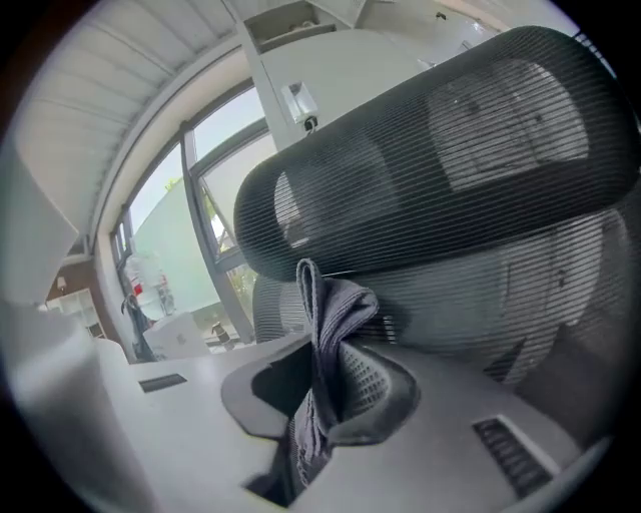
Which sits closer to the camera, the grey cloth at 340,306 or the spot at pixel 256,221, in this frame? the grey cloth at 340,306
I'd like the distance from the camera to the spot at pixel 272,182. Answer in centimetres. 14.1 centimetres
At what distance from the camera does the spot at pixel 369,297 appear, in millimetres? 95 millimetres
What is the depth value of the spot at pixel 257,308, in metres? 0.239 metres
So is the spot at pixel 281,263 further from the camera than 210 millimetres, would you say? nope
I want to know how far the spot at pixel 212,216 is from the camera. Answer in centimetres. 112.1 centimetres
